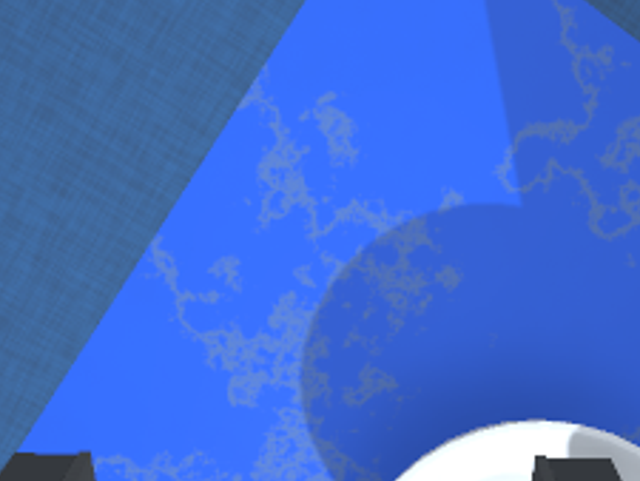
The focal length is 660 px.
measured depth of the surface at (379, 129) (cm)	27.1
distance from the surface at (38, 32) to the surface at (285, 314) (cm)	15.1
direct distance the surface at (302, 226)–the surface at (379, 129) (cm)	5.2
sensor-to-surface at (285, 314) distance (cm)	28.8
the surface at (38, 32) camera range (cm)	26.8
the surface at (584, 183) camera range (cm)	27.3
